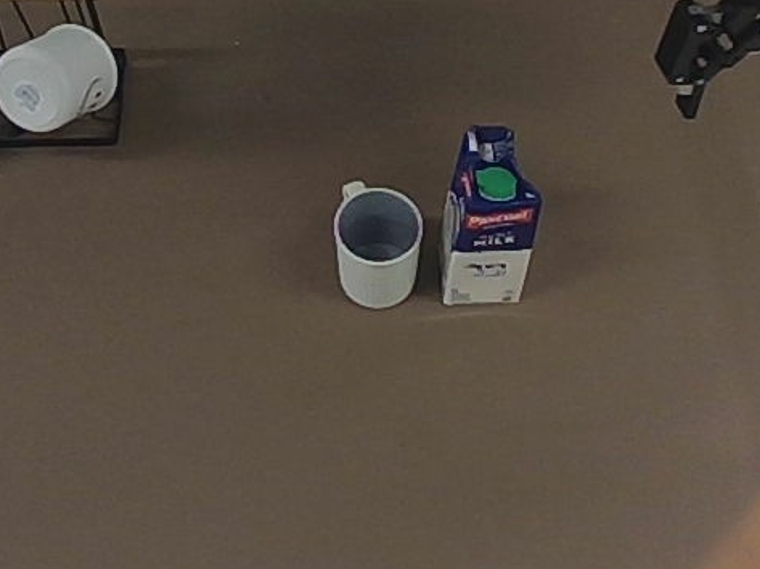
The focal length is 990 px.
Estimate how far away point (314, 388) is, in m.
0.924
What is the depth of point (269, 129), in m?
1.102
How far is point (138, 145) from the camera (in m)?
1.086
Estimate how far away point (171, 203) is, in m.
1.041
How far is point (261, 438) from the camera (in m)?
0.896
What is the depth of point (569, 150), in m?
1.098
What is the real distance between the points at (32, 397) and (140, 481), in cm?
13.5
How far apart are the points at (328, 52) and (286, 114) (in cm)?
10.5
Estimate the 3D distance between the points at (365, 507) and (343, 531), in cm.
2.8
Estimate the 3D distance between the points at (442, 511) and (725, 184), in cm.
47.2
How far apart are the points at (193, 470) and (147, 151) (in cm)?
36.3
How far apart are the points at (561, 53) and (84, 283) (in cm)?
60.0
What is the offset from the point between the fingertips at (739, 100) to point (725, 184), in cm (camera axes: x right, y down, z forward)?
9.1, 7.1, 30.6
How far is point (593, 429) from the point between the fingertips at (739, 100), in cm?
33.7
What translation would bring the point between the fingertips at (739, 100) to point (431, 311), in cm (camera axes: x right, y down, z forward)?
-23.1, 19.4, 21.1
